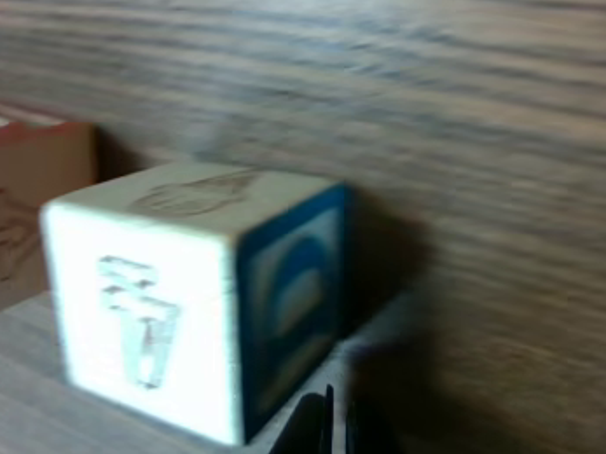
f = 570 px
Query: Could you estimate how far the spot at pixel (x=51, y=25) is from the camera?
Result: 10.8 cm or so.
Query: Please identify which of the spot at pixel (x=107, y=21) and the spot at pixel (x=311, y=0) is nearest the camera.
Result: Looks like the spot at pixel (x=311, y=0).
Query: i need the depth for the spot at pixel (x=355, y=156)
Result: 8.5 cm, roughly.
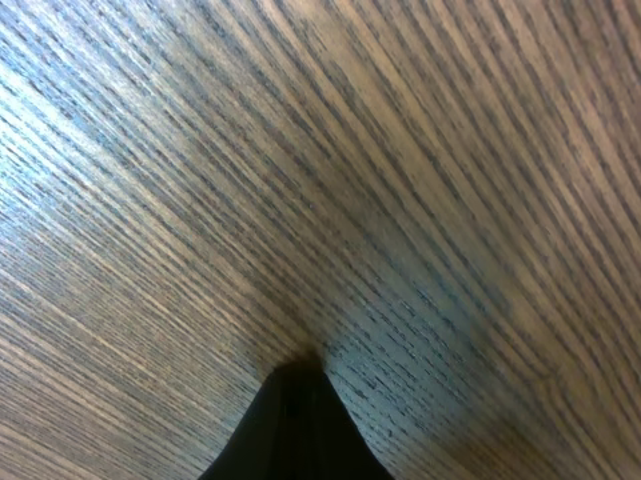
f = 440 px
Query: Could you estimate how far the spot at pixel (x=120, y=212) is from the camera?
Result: 7.7 cm or so.
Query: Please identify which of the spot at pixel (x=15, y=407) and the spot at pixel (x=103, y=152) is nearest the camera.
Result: Looks like the spot at pixel (x=103, y=152).
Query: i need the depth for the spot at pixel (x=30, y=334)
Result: 8.6 cm, roughly.
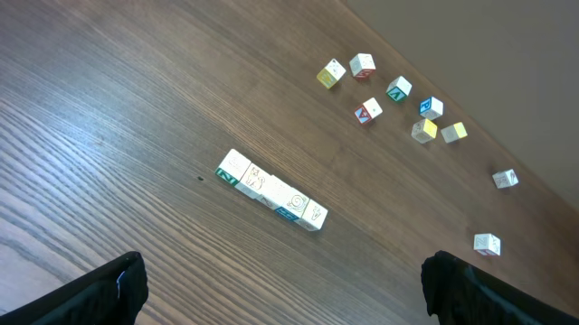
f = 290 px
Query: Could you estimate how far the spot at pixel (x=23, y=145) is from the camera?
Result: 29.6 cm or so.
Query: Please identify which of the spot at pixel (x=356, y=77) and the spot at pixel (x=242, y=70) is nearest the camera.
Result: Looks like the spot at pixel (x=242, y=70).
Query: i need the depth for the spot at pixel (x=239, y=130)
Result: 40.0 cm, roughly.
